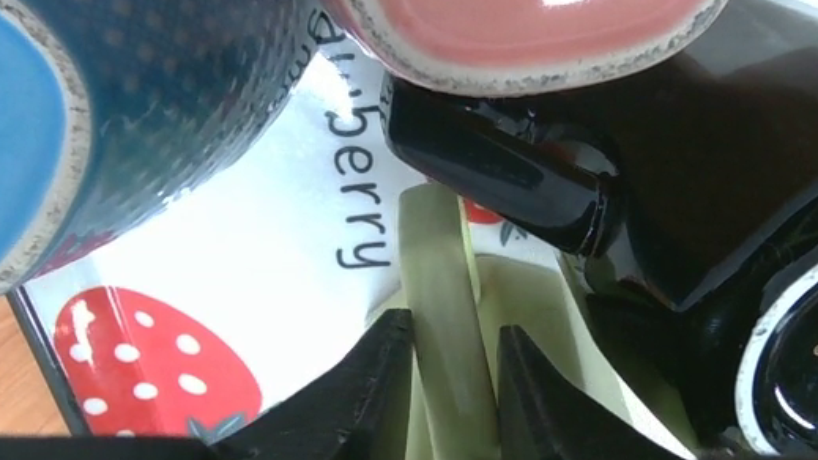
Straight-line check: does the blue mug seen at [54, 21] lie within 0.05 m of the fingertips? True or false?
false
Quick question: if the gripper goes left, does it move away from the black mug seen at [815, 222]? True or false?
true
I need the image direction: is the blue mug seen at [54, 21] up or down from the black mug seen at [815, 222] in this shot?
up
